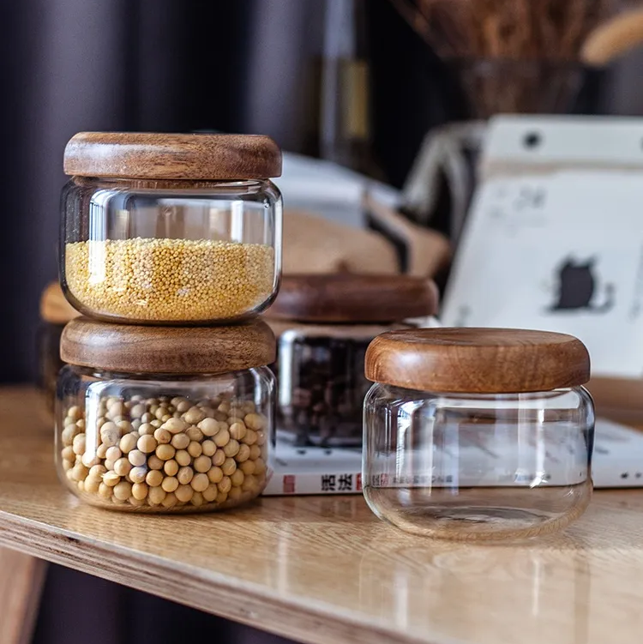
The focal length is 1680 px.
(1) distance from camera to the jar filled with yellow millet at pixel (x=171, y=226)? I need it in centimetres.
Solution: 73.2
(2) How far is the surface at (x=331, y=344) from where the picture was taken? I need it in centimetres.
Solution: 83.5
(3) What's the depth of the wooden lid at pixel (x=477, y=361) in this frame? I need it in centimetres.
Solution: 67.5
